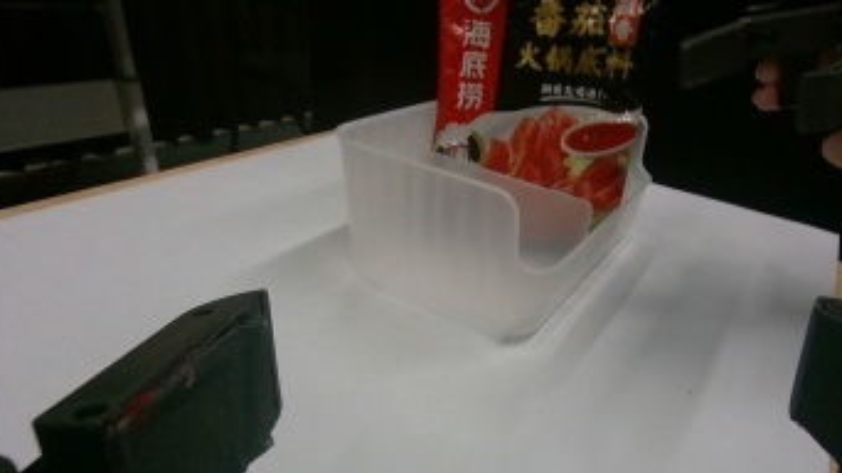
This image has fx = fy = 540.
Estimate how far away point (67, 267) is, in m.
0.319
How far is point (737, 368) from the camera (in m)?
0.312
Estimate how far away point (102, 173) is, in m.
1.940
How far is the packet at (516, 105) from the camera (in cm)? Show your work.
True size ≈ 13.6 cm
Opposite edges: (438, 101), (637, 112)
Size in pixels = √((637 - 438)² + (112 - 101)²) = 199 px
Depth = focal length × true size / size in pixels = 540 × 13.6 / 199 = 36.9 cm
